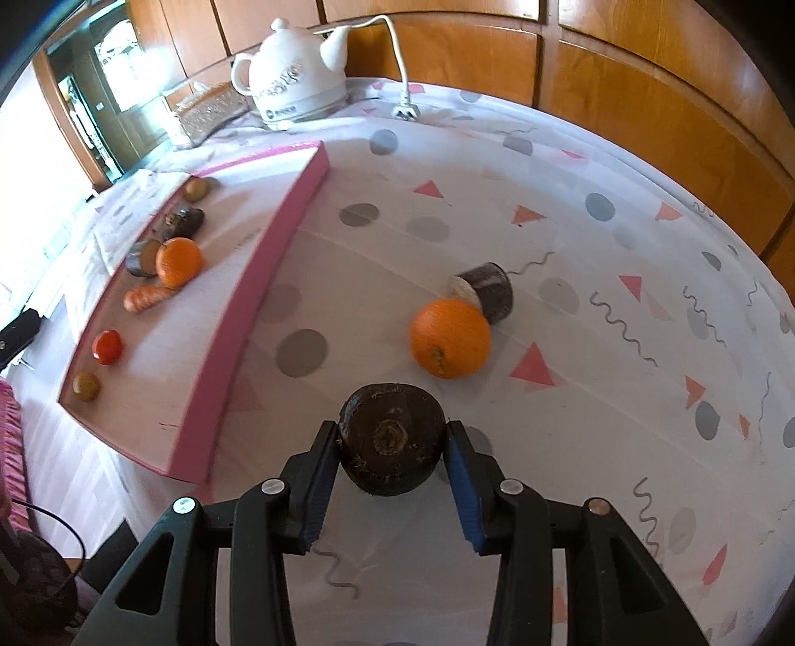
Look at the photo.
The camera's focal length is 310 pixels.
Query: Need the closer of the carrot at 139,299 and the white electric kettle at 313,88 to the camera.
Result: carrot
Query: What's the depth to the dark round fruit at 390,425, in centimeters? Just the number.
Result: 10.9
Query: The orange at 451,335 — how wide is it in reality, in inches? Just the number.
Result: 1.5
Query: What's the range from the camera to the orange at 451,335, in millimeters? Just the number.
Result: 135
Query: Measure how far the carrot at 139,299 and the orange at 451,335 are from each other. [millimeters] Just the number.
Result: 247
